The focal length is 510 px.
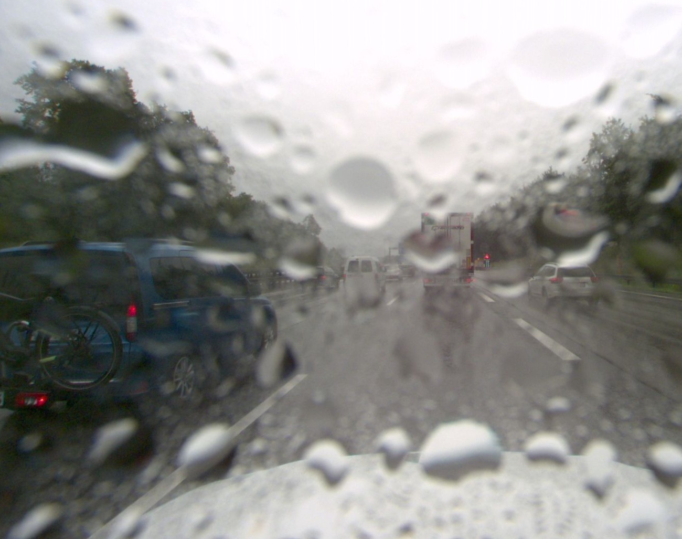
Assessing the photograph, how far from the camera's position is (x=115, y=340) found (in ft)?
16.3

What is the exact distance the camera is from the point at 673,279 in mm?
22477

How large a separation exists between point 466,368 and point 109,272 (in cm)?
2131

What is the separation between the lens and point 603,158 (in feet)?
156

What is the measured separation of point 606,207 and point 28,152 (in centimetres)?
7800

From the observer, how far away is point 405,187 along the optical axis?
24.5 m

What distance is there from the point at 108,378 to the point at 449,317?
21088mm

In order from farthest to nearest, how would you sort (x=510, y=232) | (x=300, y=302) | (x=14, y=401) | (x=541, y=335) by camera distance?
(x=300, y=302) > (x=510, y=232) > (x=541, y=335) > (x=14, y=401)

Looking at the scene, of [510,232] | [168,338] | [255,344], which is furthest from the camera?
[510,232]

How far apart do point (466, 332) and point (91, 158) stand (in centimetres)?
6417

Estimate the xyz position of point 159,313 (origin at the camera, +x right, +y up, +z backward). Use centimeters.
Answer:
(-170, -42, -548)

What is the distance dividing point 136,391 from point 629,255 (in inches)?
1813

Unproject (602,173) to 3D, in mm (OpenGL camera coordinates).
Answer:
(27512, 9911, -48861)

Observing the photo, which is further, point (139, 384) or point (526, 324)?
point (526, 324)

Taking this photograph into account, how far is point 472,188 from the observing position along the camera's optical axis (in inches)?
944

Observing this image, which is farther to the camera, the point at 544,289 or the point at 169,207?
the point at 169,207

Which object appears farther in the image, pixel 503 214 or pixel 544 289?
pixel 503 214

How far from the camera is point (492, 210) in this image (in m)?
23.8

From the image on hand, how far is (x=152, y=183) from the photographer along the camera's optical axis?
81.8 m

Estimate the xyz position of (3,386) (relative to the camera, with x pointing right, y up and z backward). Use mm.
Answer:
(-2359, -824, -4270)

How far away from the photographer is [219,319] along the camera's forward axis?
6701 mm

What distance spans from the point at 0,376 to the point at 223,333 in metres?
2.68

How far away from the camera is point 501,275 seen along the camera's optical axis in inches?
937
